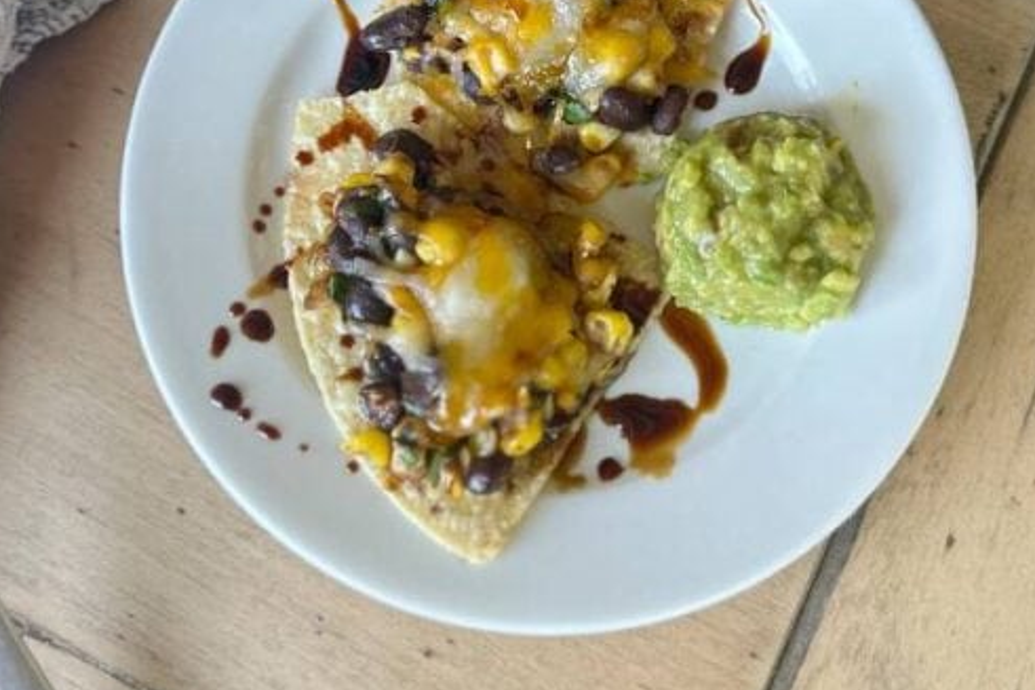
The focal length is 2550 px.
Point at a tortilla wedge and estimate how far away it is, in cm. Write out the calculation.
Pixel: (357, 338)
Edges: (380, 93), (513, 534)
Span in the image = sqrt((513 - 380)^2 + (534 - 93)^2) = 461 px
Physical span: about 8.5 cm
Distance = focal length * physical span / span in the image = 2550 * 8.5 / 461 = 47.0 cm
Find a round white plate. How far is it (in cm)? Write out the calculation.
Pixel: (776, 376)
Edges: (142, 91), (939, 382)
Span in the image = sqrt((939 - 142)^2 + (382 - 91)^2) = 848 px
Physical span: about 15.5 cm
Distance = focal length * physical span / span in the image = 2550 * 15.5 / 848 = 46.6 cm
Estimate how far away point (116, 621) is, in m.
0.468
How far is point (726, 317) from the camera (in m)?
0.462
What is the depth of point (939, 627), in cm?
46.4
